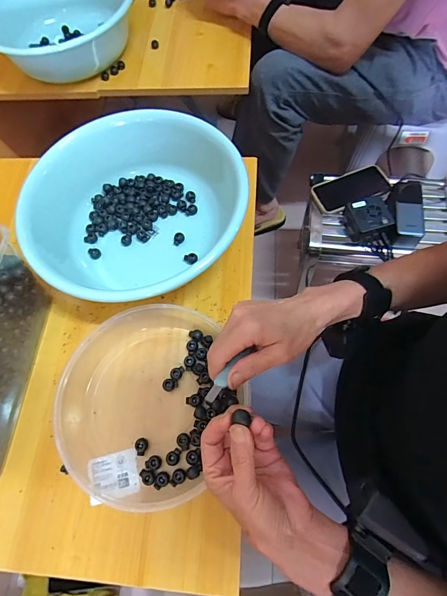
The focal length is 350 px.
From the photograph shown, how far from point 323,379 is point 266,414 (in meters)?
0.10

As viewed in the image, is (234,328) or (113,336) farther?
(113,336)

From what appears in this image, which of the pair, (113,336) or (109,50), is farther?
(109,50)

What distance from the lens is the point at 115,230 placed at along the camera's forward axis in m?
0.55

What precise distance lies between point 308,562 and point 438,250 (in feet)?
1.04

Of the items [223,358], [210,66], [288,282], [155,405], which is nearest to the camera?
[223,358]

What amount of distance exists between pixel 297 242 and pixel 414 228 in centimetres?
43.3

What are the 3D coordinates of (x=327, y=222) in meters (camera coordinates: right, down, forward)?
(0.227, -0.165, 0.768)

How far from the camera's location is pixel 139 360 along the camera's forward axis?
1.539 ft

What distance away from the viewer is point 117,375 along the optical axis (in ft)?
1.51

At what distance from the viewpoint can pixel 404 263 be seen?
369 millimetres

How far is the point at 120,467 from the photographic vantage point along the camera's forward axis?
16.36 inches

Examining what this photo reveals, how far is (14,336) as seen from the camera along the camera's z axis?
428 mm

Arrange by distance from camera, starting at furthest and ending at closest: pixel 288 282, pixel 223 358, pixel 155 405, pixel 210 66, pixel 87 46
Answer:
pixel 288 282
pixel 210 66
pixel 87 46
pixel 155 405
pixel 223 358

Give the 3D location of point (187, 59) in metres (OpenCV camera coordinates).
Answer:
(-0.073, -0.487, 0.714)

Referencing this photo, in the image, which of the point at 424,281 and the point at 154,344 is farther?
the point at 154,344

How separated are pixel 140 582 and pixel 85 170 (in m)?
0.54

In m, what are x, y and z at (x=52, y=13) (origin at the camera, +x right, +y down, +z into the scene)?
(-0.353, -0.584, 0.720)

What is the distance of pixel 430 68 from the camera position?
71.2 cm

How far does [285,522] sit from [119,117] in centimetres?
54.3

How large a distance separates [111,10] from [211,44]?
0.22 m

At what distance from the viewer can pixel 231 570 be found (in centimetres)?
36.7

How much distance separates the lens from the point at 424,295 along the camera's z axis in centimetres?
36.2
